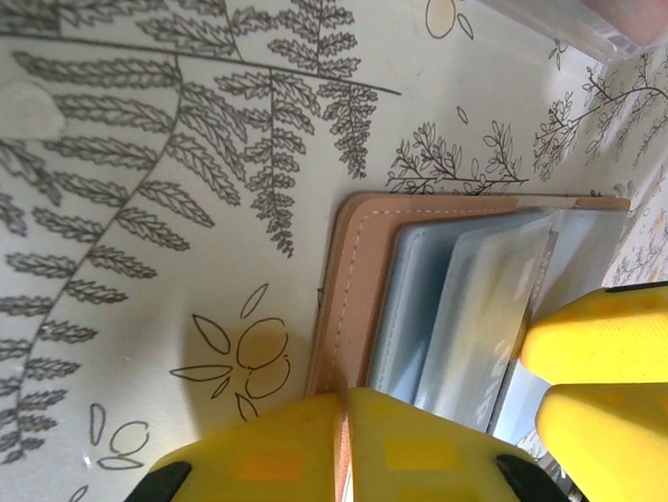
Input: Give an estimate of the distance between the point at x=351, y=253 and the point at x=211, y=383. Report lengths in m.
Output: 0.033
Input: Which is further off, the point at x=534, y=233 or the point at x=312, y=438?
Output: point at x=534, y=233
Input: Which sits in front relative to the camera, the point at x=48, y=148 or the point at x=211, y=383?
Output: point at x=48, y=148
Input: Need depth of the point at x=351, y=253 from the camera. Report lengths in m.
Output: 0.081
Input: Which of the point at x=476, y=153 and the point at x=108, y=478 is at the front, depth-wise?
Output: point at x=108, y=478
